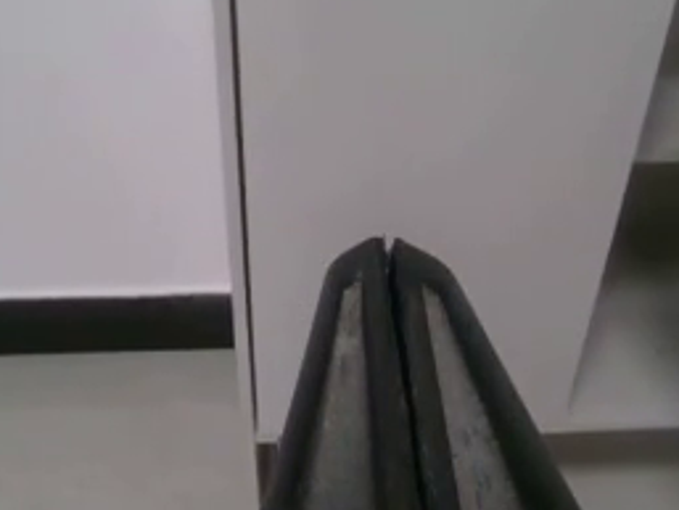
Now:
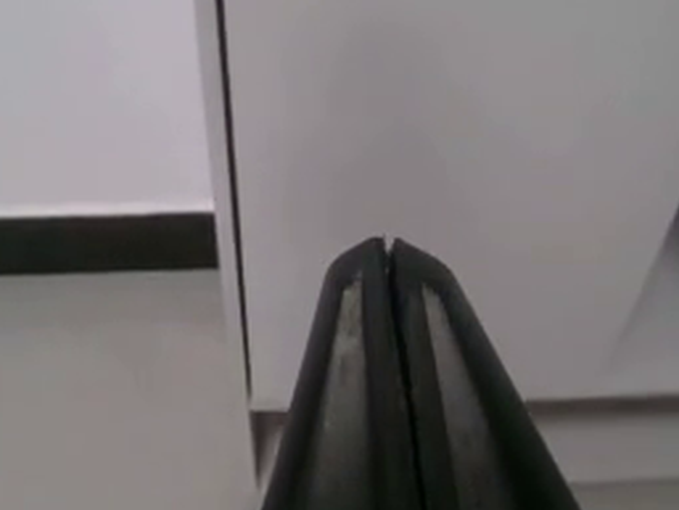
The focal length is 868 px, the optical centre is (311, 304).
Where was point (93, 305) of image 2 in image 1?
[114, 376]
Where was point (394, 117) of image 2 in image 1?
[373, 169]
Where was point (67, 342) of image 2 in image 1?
[90, 407]
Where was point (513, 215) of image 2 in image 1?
[473, 254]
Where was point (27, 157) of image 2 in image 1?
[62, 242]
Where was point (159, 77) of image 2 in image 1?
[178, 171]
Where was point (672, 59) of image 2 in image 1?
[586, 121]
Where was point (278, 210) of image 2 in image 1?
[282, 248]
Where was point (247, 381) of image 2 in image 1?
[254, 412]
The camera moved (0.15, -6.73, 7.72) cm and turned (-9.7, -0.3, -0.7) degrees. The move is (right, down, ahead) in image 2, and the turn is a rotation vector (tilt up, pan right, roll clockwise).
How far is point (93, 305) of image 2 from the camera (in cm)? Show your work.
In image 1: (114, 376)
Lens distortion: small
Corrected for the turn = (114, 376) rotated by (9.7, 0.3, 0.7) degrees = (119, 226)
Shift in y = 226 - 305 = -79 px
Pixels from centre = 226 - 304 = -78 px
Depth = (focal length * move down - pixels from centre * move ahead) / shift = (868 * (-6.73) - (-78) * 7.72) / (-79) = (-5841.64 - (-602.16)) / (-79) = -5239.48 / (-79) = 66.3 cm
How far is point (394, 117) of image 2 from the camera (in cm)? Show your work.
In image 1: (373, 169)
Lens distortion: small
Corrected for the turn = (373, 169) rotated by (9.7, 0.3, 0.7) degrees = (383, 14)
Shift in y = 14 - 117 = -103 px
Pixels from centre = 14 - 304 = -290 px
Depth = (focal length * move down - pixels from centre * move ahead) / shift = (868 * (-6.73) - (-290) * 7.72) / (-103) = (-5841.64 - (-2238.8)) / (-103) = -3602.84 / (-103) = 35.0 cm
